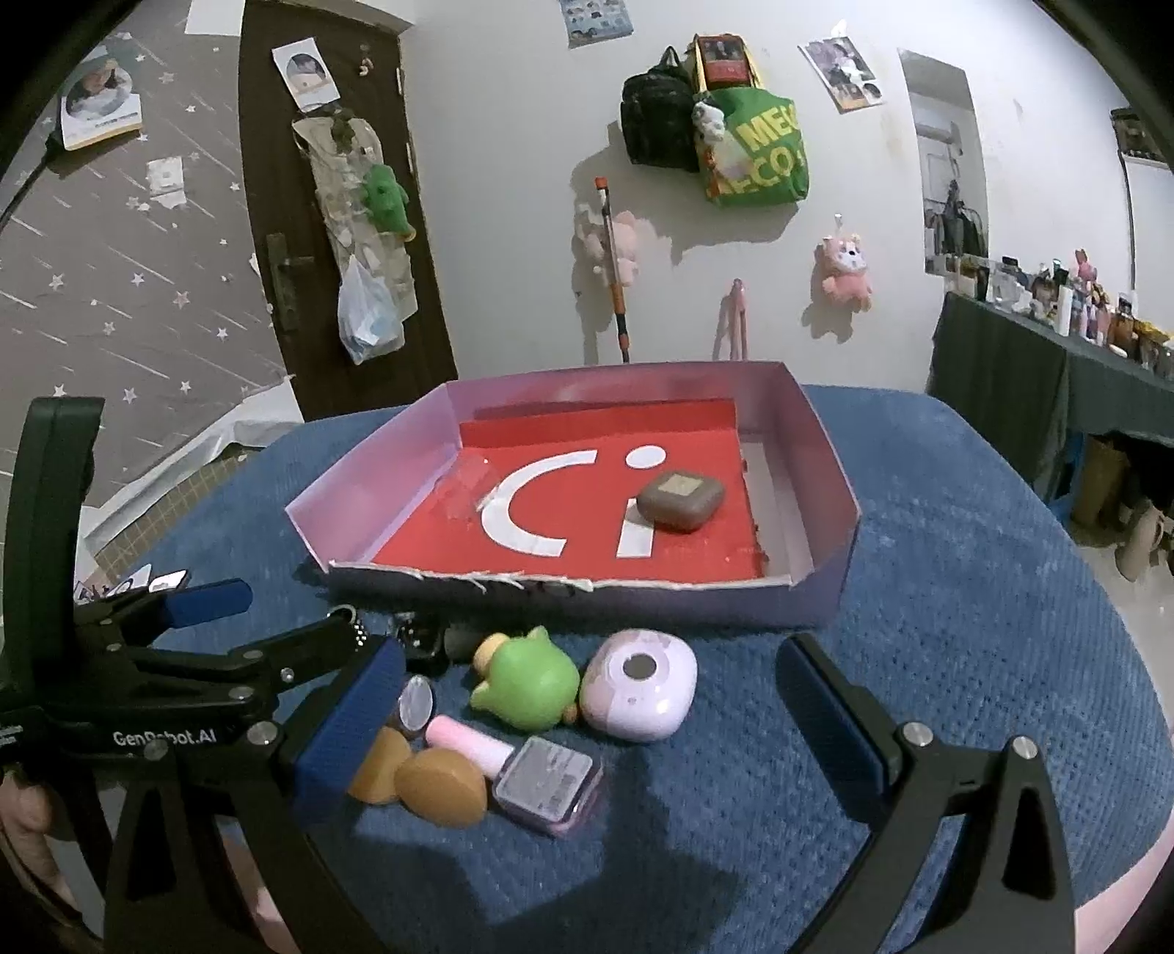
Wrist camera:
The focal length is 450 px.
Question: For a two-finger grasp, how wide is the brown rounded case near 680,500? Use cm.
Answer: 5.0 centimeters

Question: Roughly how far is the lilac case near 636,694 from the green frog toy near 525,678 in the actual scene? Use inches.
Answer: 1.8 inches

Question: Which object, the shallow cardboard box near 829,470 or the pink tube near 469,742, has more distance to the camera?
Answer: the shallow cardboard box

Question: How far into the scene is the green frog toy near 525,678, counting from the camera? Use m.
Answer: 0.170 meters

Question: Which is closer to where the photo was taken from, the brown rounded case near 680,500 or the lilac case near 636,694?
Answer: the lilac case

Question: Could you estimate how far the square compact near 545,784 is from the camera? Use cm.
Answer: 14.0 centimeters

